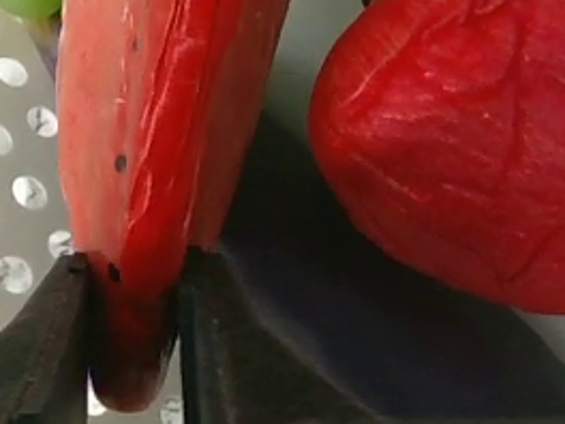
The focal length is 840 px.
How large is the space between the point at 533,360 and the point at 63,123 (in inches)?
4.04

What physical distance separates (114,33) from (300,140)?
0.278 ft

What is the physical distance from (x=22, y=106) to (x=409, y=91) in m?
0.11

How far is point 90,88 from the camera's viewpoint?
13.1 centimetres

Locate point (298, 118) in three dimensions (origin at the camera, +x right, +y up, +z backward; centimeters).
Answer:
(0.3, 2.3, -20.3)

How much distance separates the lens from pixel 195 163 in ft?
0.38

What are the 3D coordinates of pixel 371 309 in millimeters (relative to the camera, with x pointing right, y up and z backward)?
(17, -19, -166)

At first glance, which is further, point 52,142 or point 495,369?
point 52,142

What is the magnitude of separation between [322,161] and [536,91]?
3.5 cm

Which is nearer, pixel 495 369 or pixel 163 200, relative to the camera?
pixel 163 200

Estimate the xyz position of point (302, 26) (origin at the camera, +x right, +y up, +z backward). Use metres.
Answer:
(0.004, 0.044, -0.197)

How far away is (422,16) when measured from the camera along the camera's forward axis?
12.3 cm

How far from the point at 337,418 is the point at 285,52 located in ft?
0.44

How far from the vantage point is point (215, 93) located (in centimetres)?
11.2

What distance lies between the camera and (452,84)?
0.401 feet

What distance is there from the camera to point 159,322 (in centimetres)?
13.0

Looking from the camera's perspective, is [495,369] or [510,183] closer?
[510,183]

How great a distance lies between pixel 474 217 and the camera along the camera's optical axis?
0.412ft

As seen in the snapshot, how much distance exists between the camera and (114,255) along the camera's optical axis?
0.408 ft

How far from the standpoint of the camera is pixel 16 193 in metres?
0.18

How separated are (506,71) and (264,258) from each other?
0.217ft

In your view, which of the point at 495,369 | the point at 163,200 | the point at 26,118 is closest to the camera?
the point at 163,200

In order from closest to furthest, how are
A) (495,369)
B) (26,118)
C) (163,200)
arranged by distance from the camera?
(163,200)
(495,369)
(26,118)
